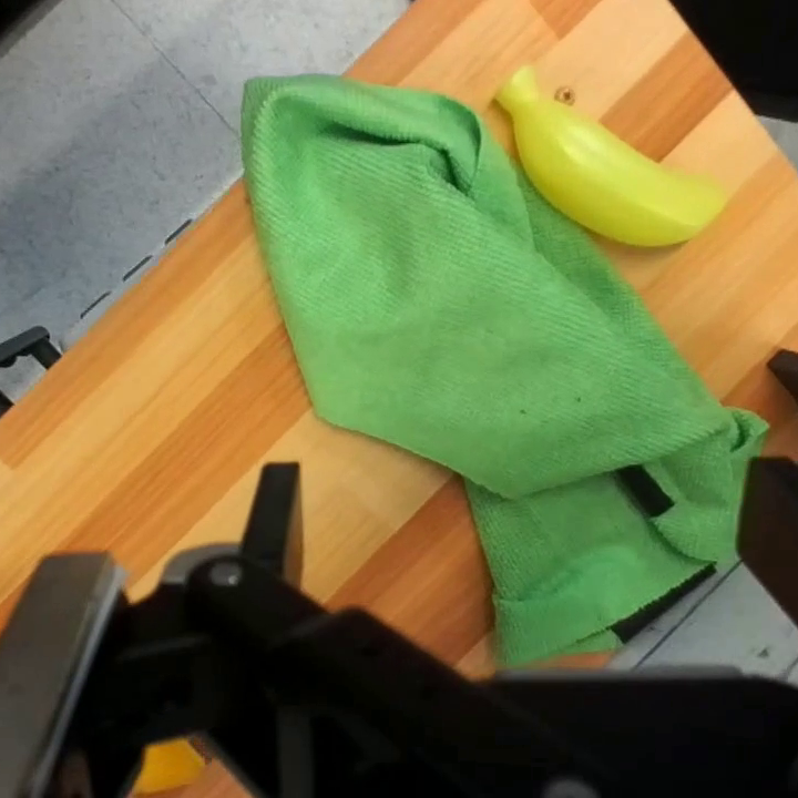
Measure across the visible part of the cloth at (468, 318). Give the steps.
True size ≈ 24.4 cm
Edge pixels: (294, 76), (667, 594)
Size in pixels = sqrt((667 - 294)^2 + (594 - 76)^2) = 638 px
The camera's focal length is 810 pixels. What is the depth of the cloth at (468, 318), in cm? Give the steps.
Depth = focal length * true size / size in pixels = 810 * 24.4 / 638 = 31.0 cm
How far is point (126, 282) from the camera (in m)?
0.858
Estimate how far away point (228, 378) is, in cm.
29.9
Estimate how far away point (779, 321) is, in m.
0.330
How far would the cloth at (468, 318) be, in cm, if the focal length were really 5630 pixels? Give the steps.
Depth = focal length * true size / size in pixels = 5630 * 24.4 / 638 = 215.3 cm
